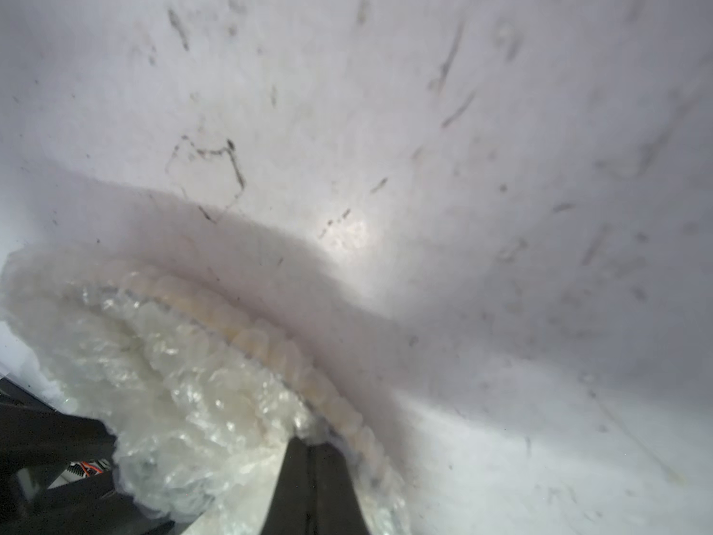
Need to know the nearer one: the spot at pixel (235, 468) or the spot at pixel (312, 124).
A: the spot at pixel (312, 124) B: the spot at pixel (235, 468)
Answer:
A
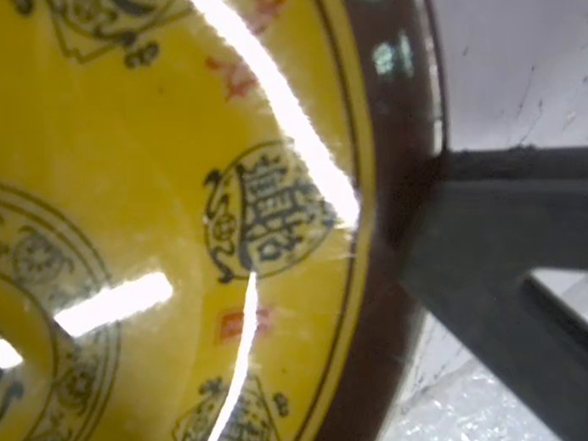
Need to know the nearer one: the spot at pixel (551, 195) or the spot at pixel (48, 238).
A: the spot at pixel (48, 238) B: the spot at pixel (551, 195)
Answer:
A
